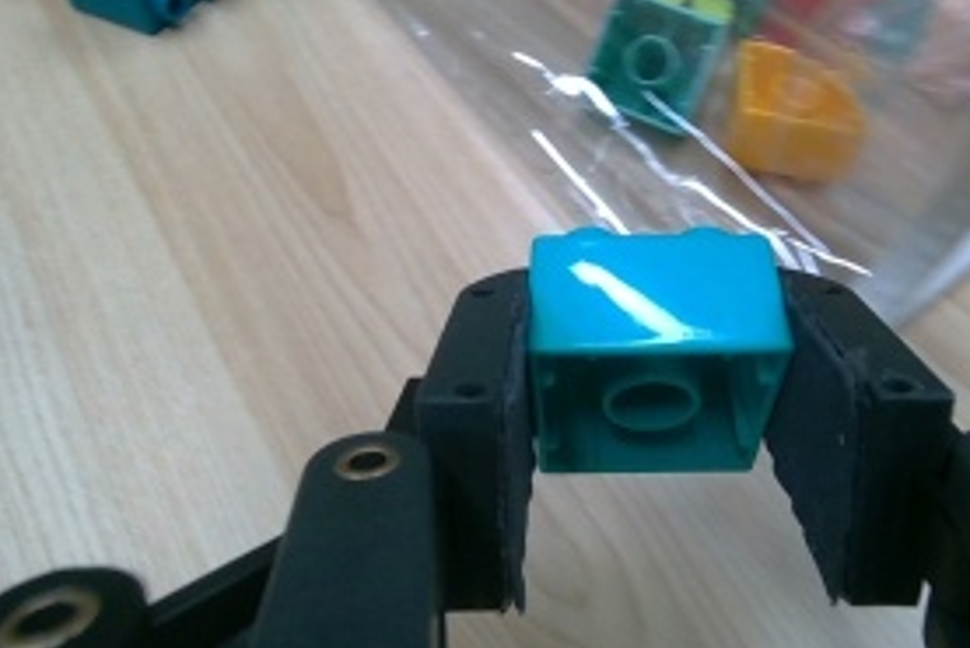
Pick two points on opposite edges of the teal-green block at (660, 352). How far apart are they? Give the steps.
True size ≈ 3.1 cm
Opposite edges: (660, 236), (660, 471)
Apparent size = 471 - 236 = 235 px
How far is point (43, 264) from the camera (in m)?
0.172
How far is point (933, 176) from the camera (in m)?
0.217
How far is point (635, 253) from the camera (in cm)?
9.9
